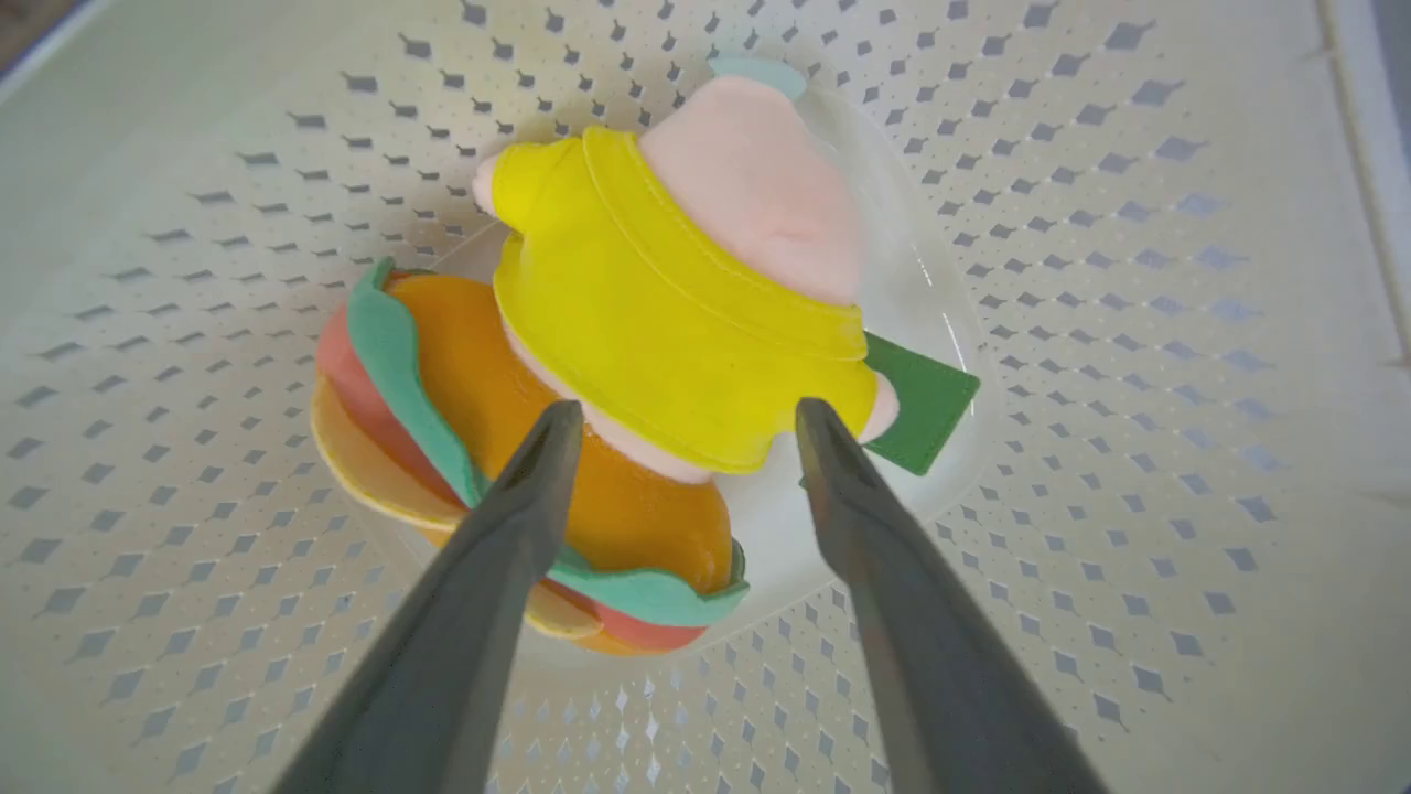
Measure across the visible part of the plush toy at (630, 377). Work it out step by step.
True size: about 12.3 cm
Edges: (478, 170), (726, 509)
Size in pixels = sqrt((726 - 478)^2 + (509 - 170)^2) = 420 px
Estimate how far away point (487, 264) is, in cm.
19.6
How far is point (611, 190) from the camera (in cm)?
13.9
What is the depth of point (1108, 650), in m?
0.145
